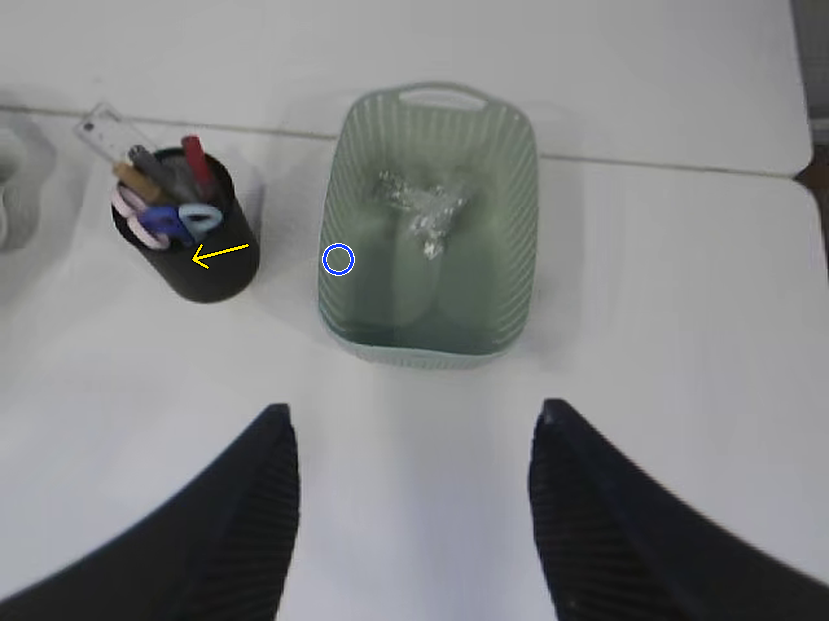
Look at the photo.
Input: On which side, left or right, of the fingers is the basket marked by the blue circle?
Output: For the basket marked by the blue circle, it's left.
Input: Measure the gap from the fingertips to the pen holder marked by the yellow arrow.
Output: Something like 35.4 cm.
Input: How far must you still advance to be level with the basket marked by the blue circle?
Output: Around 35.2 cm to go.
